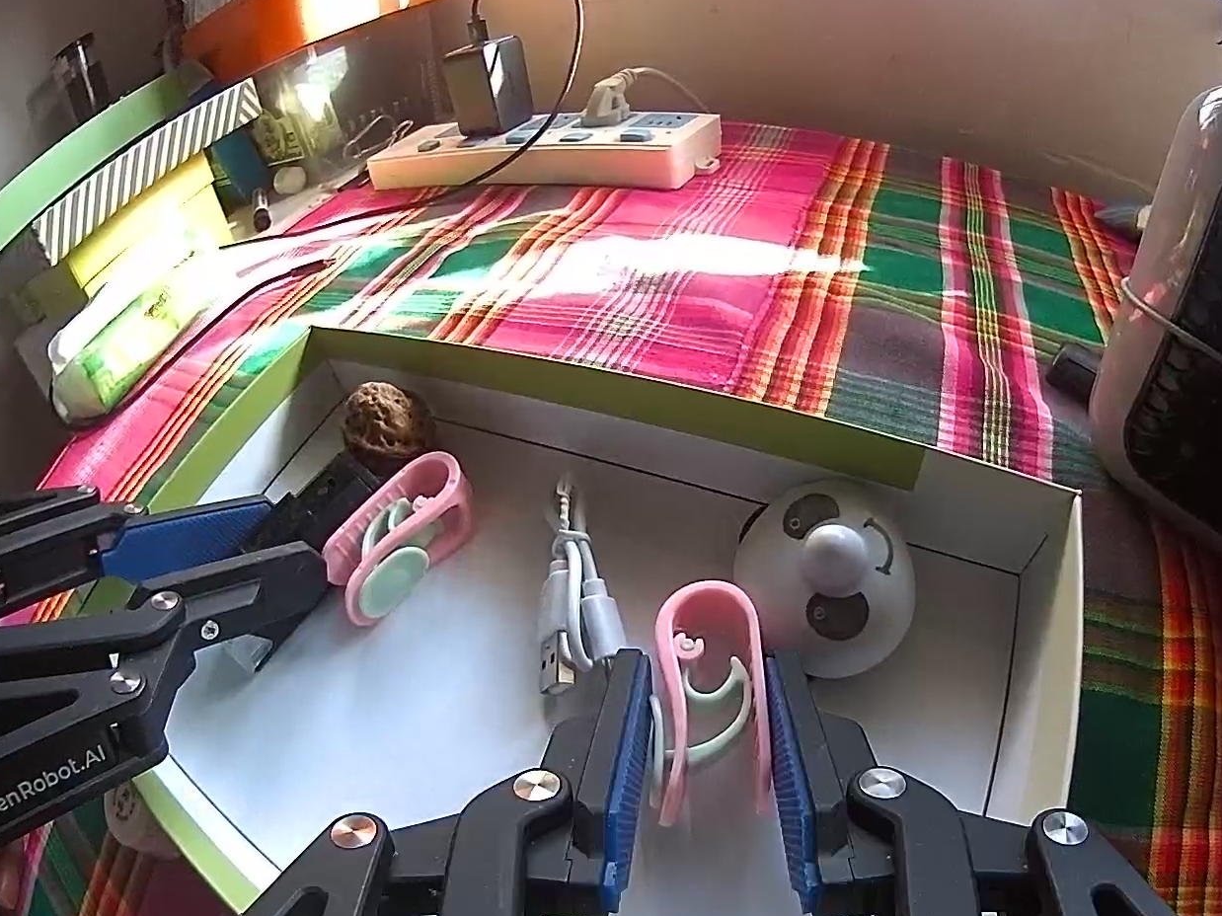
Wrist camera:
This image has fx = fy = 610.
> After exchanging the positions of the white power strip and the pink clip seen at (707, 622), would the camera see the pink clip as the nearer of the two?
no
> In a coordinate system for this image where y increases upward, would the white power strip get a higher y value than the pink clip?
yes
